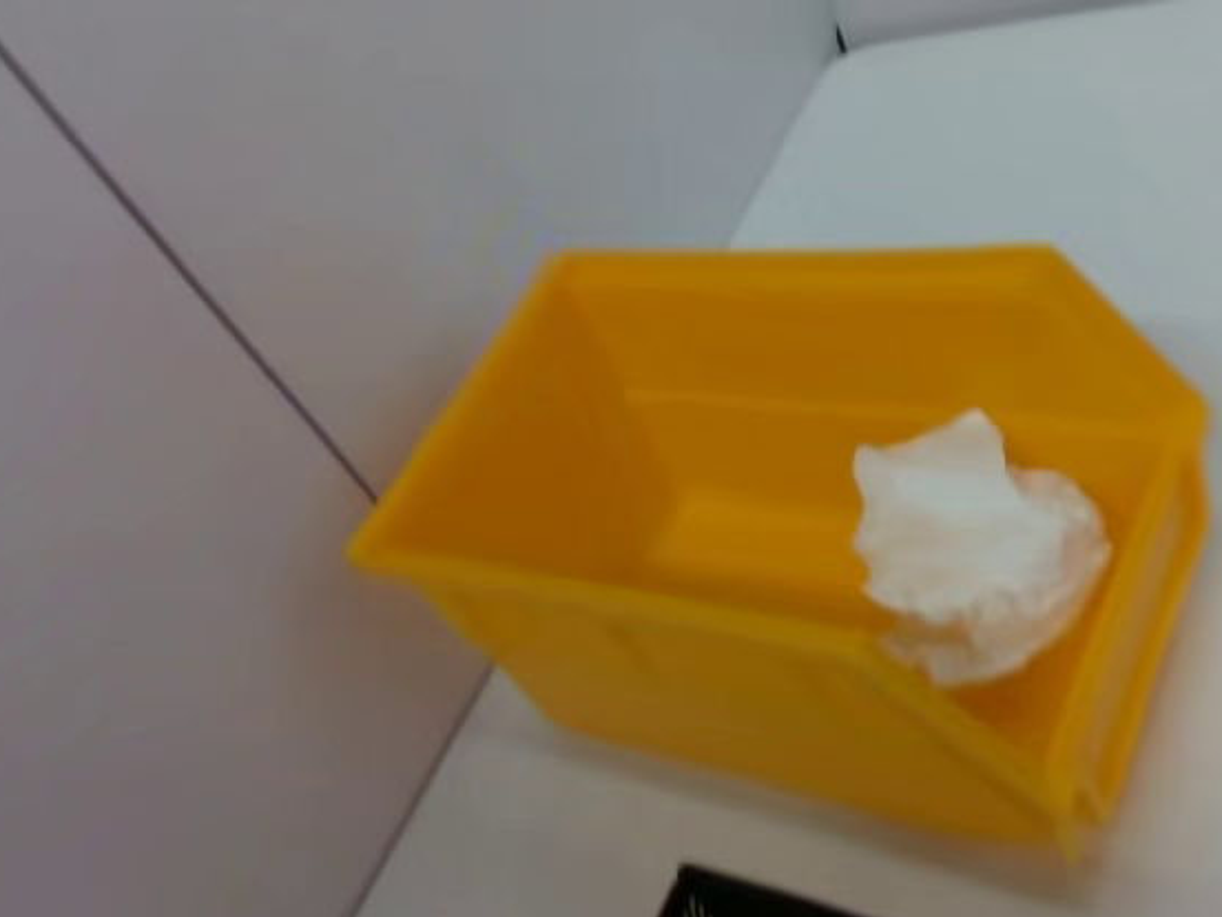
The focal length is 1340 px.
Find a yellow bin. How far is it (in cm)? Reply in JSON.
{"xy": [629, 508], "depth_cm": 51.7}
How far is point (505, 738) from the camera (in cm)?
50.9
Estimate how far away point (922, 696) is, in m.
0.325
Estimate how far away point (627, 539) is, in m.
0.518
